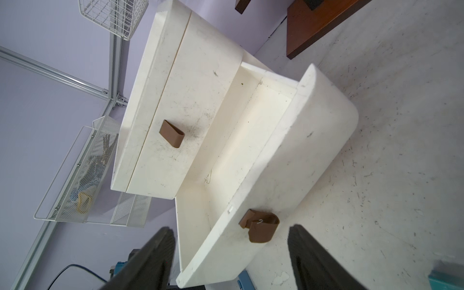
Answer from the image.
Which way is the bottom drawer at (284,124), left or right of the gripper jaws? Tell me briefly.
=> Right for the bottom drawer.
Along the gripper's pointing direction, how far is the fingertip plane from the bottom drawer? Tell me briefly.
=> About 6.2 centimetres along the axis.
